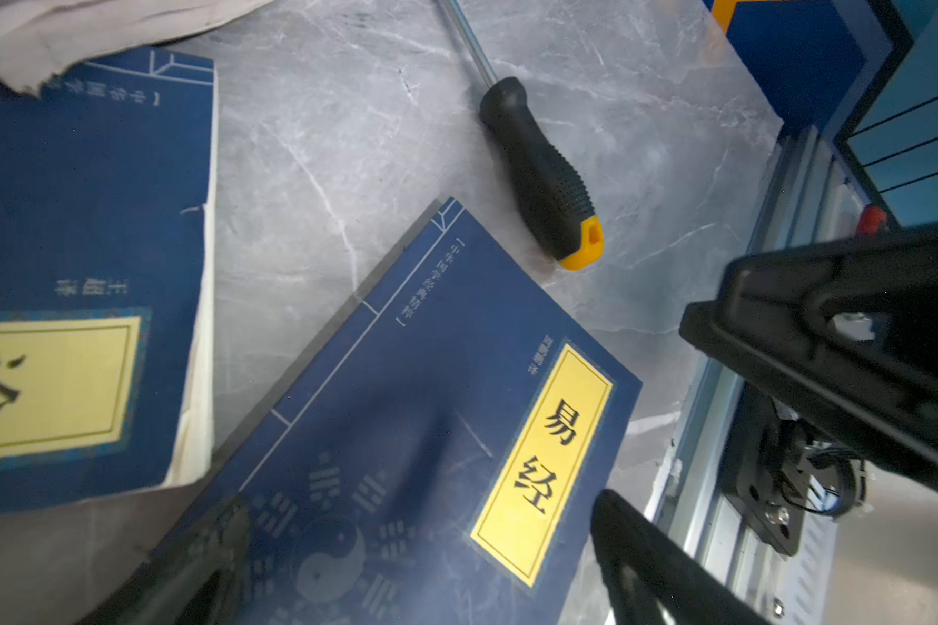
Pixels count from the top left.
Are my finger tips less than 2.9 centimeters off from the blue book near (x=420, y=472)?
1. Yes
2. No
2
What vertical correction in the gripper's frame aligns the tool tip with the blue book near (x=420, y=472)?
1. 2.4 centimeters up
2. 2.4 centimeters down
2
